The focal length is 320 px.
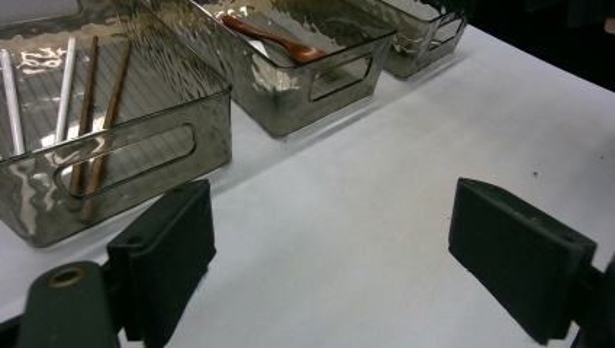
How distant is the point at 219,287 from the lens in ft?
0.674

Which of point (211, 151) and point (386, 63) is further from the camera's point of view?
point (386, 63)

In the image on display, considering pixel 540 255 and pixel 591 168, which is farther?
pixel 591 168

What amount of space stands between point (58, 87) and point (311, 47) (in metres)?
0.270

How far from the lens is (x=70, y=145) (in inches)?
6.67

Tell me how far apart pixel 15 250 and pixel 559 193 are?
45.0cm

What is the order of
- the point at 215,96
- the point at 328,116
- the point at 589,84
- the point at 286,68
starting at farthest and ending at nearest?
1. the point at 589,84
2. the point at 328,116
3. the point at 286,68
4. the point at 215,96

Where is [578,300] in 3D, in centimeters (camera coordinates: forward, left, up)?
(6.3, -5.4, -2.5)

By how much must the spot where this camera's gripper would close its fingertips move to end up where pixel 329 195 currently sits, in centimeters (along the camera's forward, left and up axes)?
(15.4, -1.0, -1.0)

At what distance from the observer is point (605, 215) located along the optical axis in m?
0.297

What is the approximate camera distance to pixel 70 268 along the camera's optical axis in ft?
0.206

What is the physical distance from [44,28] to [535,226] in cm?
45.9

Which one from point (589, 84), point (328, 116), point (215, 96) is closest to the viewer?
point (215, 96)

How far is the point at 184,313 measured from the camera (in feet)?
0.629

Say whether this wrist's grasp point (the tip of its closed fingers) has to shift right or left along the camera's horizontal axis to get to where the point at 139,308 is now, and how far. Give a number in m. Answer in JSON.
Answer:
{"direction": "left", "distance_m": 0.045}

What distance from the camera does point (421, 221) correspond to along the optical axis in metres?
0.262

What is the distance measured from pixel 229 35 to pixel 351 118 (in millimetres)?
145

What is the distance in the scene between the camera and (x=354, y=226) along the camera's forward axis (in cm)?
25.0

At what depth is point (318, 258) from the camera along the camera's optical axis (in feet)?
0.748

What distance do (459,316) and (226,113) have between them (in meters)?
0.217

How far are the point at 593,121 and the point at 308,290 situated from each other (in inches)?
17.40

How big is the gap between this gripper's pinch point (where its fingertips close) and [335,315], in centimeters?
12.4

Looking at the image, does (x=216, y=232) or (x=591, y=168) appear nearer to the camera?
(x=216, y=232)

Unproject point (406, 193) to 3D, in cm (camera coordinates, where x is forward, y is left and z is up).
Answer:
(28.0, -8.8, -1.7)

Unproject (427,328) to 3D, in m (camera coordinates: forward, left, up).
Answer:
(0.207, -0.079, -0.102)

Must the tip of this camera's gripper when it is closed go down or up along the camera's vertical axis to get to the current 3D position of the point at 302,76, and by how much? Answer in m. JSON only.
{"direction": "up", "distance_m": 0.088}

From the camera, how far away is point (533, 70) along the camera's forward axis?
47.5cm
